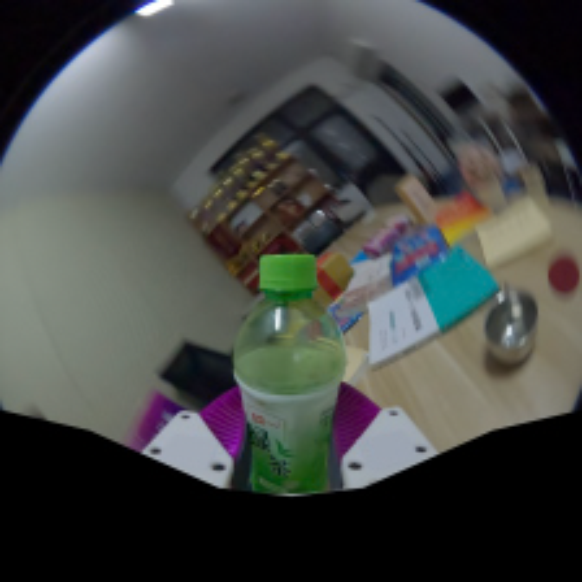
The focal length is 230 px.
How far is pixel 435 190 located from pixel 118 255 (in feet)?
13.821

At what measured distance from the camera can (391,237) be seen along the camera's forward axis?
0.738 metres

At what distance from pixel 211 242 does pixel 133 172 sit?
60.48 inches

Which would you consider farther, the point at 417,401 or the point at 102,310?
the point at 102,310

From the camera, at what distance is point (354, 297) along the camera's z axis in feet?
2.103

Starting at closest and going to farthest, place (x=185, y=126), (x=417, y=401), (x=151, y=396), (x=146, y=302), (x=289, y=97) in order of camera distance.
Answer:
(x=417, y=401), (x=151, y=396), (x=146, y=302), (x=185, y=126), (x=289, y=97)

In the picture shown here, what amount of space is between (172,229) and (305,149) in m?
2.109

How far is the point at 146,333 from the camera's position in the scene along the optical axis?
1.445 meters

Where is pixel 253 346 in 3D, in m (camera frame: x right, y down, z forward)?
(-0.016, 0.023, 0.088)

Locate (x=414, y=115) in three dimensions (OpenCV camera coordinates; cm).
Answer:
(198.0, -282.6, 238.3)

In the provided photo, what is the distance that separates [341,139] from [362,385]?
3.384 meters

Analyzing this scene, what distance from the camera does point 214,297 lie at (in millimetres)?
2409

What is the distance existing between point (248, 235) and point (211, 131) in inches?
66.68

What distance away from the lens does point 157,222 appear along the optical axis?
2365 mm

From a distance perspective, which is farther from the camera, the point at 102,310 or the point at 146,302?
the point at 146,302

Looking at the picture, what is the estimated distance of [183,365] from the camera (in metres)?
1.370

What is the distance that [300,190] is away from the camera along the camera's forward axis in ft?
9.368

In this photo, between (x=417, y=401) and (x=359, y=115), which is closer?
(x=417, y=401)

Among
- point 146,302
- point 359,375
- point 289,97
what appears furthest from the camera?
point 289,97

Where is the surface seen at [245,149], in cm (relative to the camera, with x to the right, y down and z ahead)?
(-66.6, -199.2, 272.9)

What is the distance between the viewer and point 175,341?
1631mm

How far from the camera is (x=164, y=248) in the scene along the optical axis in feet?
7.303

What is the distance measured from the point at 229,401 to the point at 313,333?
61 millimetres
